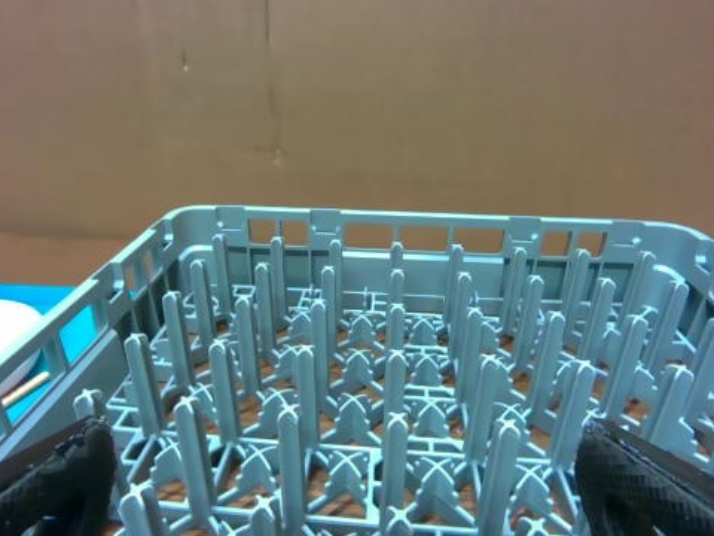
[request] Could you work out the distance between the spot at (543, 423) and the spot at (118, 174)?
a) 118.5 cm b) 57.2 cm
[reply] b) 57.2 cm
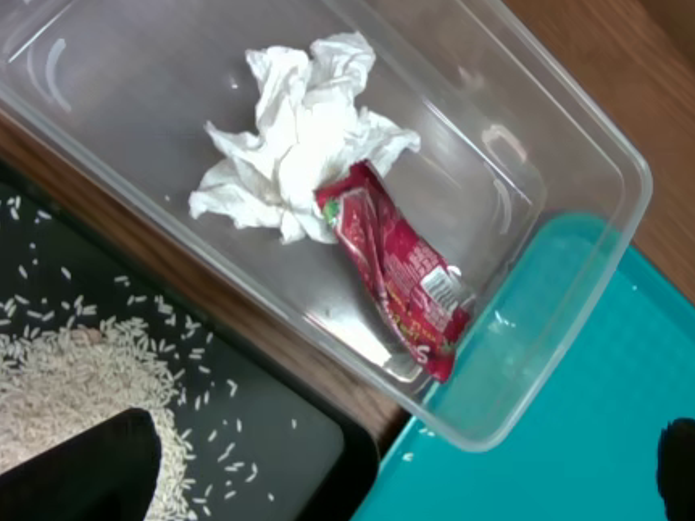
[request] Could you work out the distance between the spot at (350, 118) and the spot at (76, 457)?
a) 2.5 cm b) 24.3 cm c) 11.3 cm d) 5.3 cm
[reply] b) 24.3 cm
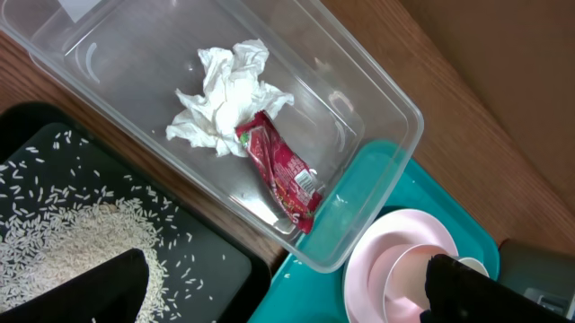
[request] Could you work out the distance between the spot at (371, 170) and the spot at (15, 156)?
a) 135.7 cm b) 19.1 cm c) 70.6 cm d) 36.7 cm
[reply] d) 36.7 cm
